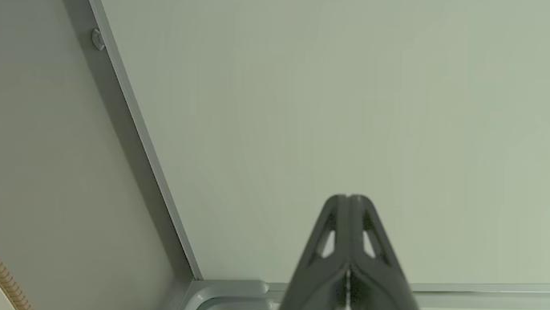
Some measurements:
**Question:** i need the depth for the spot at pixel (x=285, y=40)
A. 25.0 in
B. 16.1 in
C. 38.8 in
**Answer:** A. 25.0 in

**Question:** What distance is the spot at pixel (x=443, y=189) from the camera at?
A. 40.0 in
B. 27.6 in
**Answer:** B. 27.6 in

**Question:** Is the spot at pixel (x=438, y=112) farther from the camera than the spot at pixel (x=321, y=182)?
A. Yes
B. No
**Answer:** B. No

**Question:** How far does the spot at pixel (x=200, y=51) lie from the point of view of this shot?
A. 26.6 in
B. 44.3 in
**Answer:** A. 26.6 in

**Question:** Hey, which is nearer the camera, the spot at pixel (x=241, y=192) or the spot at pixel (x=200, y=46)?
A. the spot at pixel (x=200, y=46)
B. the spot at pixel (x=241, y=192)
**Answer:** A. the spot at pixel (x=200, y=46)

